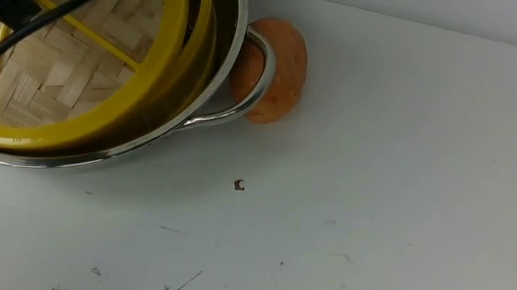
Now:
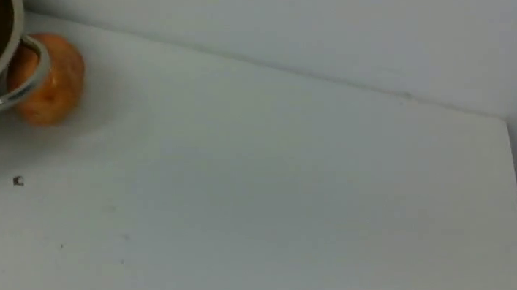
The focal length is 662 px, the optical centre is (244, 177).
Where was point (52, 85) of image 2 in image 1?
[276, 83]
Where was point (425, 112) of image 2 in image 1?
out of view
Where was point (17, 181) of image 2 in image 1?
[238, 185]
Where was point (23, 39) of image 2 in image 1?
[247, 34]
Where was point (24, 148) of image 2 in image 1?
[244, 147]
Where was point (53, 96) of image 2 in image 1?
[276, 95]
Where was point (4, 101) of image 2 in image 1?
[230, 112]
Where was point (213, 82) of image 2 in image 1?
[447, 63]
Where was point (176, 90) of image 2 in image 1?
[405, 76]
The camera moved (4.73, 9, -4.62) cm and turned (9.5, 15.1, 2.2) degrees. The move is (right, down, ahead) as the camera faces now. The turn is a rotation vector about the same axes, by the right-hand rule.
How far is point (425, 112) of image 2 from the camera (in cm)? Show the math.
Match in image 1: out of view, so can't triangulate
Depth ≈ 67.6 cm
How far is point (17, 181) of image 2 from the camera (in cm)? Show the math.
Match in image 1: (238, 185)
Lens distortion: small
With the camera's turn undone = (238, 185) rotated by (-9.5, -15.1, -2.2) degrees = (59, 303)
Parallax in y = 303 - 181 = 122 px
Pixels from centre = 303 - 177 = 126 px
Depth = (focal length * move down - pixels from centre * move ahead) / parallax = (662 * 9 - 126 * (-4.62)) / 122 = (5958 - (-582.12)) / 122 = 6540.12 / 122 = 53.6 cm
